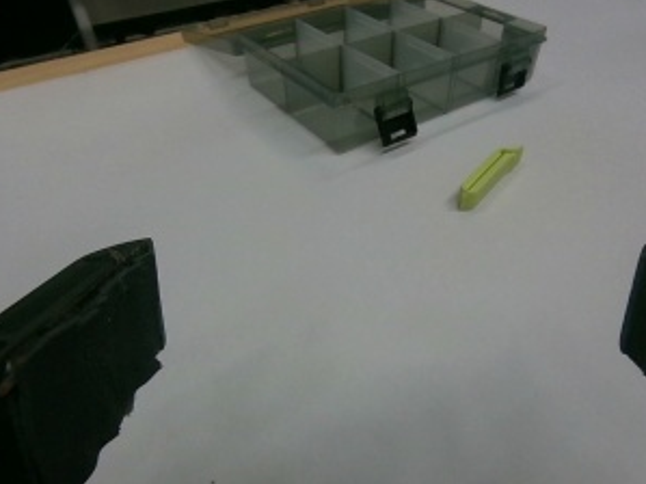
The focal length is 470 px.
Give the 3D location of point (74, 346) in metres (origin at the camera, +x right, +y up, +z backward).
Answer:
(-0.034, -0.014, -0.066)

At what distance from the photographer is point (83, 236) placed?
0.824 feet

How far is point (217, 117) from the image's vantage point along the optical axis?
33.8 centimetres

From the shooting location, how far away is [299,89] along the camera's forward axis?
0.986 feet

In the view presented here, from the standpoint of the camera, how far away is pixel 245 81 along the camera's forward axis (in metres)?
0.379

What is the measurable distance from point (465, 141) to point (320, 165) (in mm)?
100

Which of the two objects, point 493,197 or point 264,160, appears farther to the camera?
point 264,160

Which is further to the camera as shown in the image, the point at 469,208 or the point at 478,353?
the point at 469,208

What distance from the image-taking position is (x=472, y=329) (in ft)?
0.671

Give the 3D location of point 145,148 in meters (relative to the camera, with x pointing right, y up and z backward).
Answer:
(-0.114, 0.061, -0.309)

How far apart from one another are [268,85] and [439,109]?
0.124m

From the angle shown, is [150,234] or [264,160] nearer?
[150,234]

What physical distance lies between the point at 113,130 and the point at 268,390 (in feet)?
0.744

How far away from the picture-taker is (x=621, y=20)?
463 millimetres

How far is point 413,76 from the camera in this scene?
0.293 meters

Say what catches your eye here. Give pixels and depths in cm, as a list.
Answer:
- box (377, 65): 30.4 cm
- bar (489, 176): 26.3 cm

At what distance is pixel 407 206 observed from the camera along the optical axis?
10.34 inches

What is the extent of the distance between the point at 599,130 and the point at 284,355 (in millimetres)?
272
